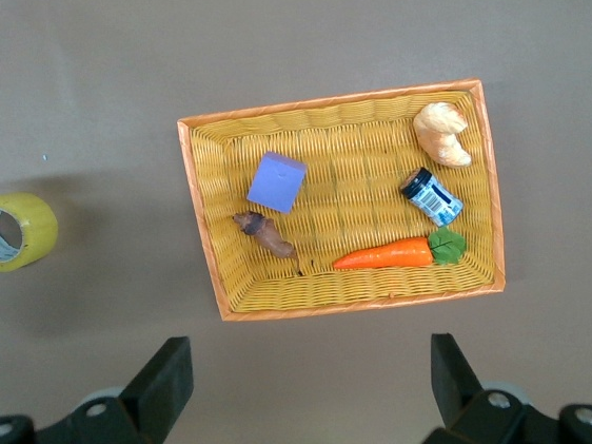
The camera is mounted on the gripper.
Query: Is the yellow basket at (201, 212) at a distance of less than 60 cm from the tips of the gripper fingers? True or false?
Result: true
Query: Is the carrot at a distance of less than 80 cm from the tips of the gripper fingers? True or false?
Result: true
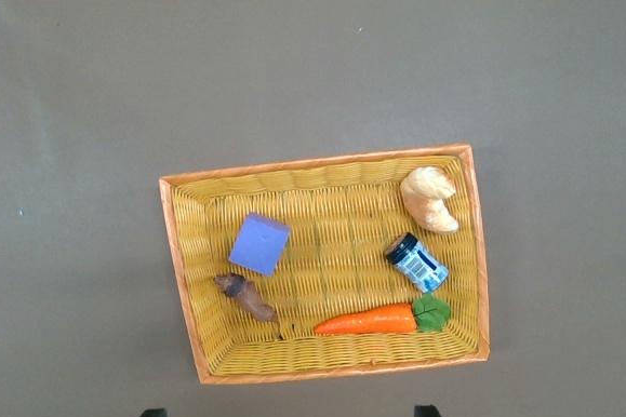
Query: Is the small jar at a distance of less than 93 cm from the tips of the gripper fingers? True or false?
Result: true
